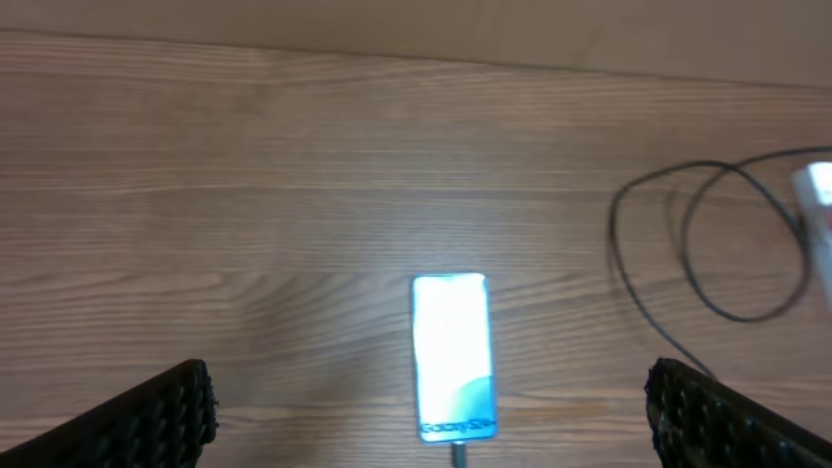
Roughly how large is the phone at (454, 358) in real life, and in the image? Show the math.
Actual span: about 15.8 cm
Endpoints: (449, 273), (459, 440)
Span in the image = sqrt((459 - 449)^2 + (440 - 273)^2) = 167 px
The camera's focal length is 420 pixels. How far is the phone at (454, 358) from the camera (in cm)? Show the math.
Depth = focal length * actual span / span in the image = 420 * 15.8 / 167 = 39.7 cm
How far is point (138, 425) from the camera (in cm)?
6.9
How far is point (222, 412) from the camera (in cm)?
37.8
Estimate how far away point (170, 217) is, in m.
0.411
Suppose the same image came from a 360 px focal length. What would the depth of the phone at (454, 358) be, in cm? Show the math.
Depth = focal length * actual span / span in the image = 360 * 15.8 / 167 = 34.1 cm
